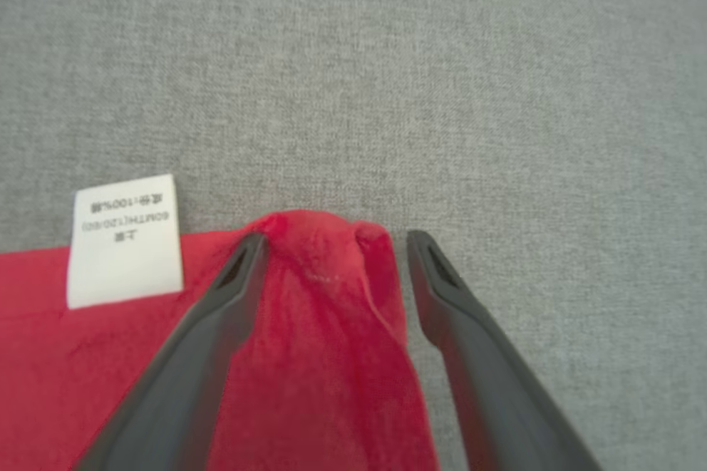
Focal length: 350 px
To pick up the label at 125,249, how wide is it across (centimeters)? about 2.7cm
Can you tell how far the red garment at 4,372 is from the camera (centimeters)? about 8.2cm
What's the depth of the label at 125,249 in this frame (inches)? about 3.6in
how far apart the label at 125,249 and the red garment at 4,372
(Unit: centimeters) about 4.0cm
